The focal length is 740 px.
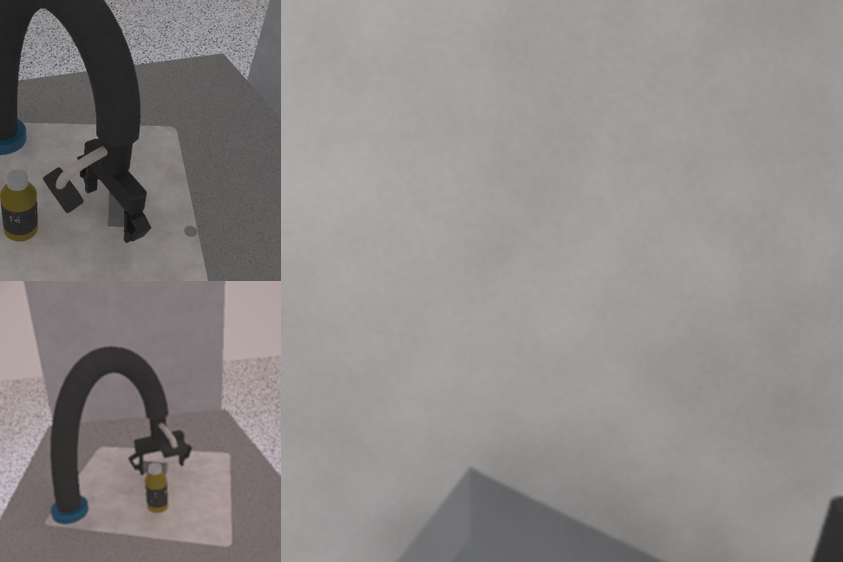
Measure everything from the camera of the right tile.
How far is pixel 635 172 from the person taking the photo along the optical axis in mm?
115

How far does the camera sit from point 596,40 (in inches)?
4.22

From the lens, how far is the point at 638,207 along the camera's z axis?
0.383 feet

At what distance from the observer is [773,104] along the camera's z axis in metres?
0.11

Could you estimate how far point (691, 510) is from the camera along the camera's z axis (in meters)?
0.14
